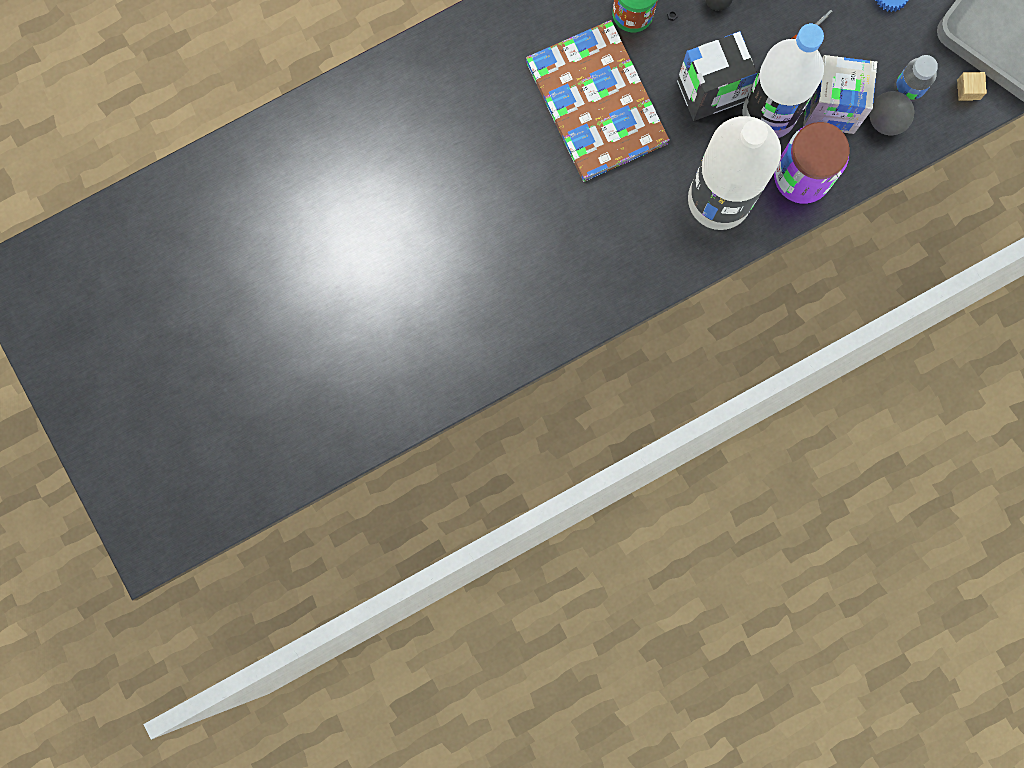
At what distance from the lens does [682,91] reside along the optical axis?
2.19 metres

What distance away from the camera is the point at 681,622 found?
281.7 cm

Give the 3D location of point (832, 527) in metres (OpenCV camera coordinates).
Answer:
(0.572, 0.256, 2.840)

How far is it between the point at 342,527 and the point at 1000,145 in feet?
4.57

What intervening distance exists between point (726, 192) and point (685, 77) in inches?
9.26

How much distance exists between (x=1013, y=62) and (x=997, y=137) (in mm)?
760

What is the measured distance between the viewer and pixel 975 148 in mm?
2936

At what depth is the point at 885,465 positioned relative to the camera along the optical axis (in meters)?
2.86

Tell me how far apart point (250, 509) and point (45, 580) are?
868mm

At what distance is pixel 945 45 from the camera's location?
2.21 m

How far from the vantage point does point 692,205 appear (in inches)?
84.86

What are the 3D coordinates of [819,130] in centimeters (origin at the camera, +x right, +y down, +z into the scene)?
(39.8, -32.8, 205.9)

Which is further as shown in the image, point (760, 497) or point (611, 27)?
point (760, 497)

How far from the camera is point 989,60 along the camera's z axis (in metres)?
2.21

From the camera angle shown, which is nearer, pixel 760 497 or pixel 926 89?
pixel 926 89

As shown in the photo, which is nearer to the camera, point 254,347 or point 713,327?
point 254,347

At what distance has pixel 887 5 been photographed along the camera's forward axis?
2205 millimetres

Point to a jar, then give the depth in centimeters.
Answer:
(812, 162), 205.3 centimeters
